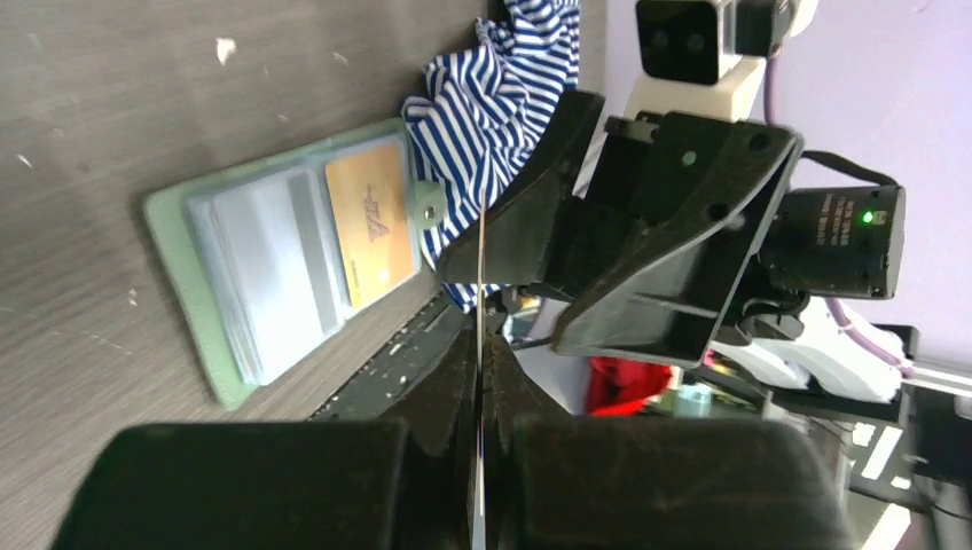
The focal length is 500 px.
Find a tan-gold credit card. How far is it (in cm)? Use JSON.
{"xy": [366, 186], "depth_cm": 26.4}
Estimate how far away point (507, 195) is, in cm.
22.4
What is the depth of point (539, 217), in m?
0.236
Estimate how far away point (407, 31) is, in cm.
28.2
